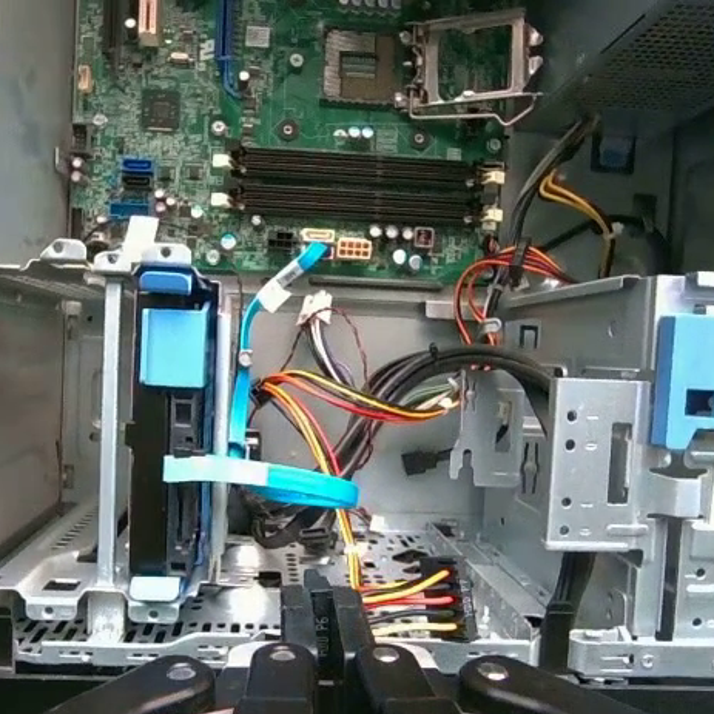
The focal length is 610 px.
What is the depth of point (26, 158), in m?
0.284
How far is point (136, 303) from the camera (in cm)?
21.0
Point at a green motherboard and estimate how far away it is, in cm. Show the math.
Position in the image: (261, 134)
Edges: (71, 143), (503, 143)
Apparent span = 503 − 71 = 432 px
Real span ≈ 24.2 cm
Depth = focal length × real span / apparent span = 610 × 24.2 / 432 = 34.2 cm
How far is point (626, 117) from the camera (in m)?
0.334
